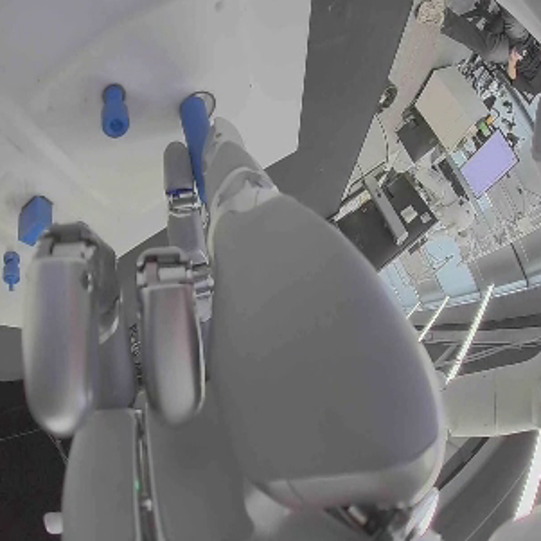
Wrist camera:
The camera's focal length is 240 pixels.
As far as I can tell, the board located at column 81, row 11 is 0.055 metres from the camera.
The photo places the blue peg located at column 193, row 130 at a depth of 0.119 metres.
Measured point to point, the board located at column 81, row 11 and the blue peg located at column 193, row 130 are 0.075 metres apart.
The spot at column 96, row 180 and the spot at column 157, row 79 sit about 0.071 metres from each other.
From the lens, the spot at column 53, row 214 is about 0.124 metres away.
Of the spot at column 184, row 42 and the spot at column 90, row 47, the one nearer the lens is the spot at column 90, row 47.
